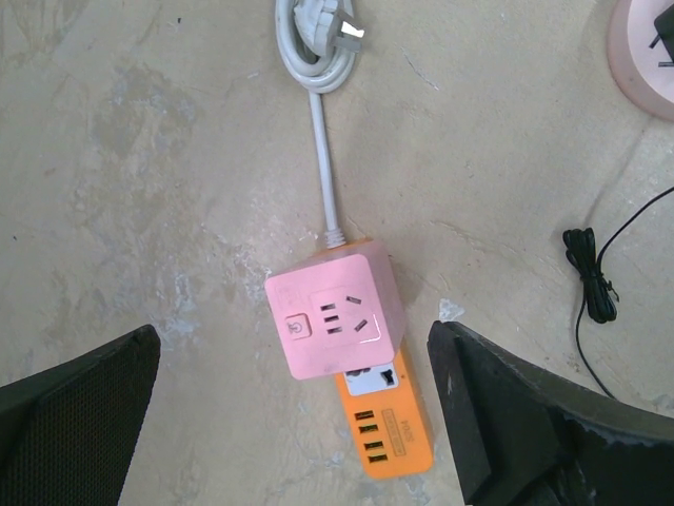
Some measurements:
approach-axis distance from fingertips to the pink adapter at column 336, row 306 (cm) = 5.6
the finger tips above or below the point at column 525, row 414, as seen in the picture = above
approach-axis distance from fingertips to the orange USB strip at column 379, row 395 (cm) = 4.9
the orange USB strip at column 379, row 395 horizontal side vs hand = right
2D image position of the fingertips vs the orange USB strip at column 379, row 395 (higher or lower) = higher
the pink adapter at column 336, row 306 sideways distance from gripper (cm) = 1.4 to the right
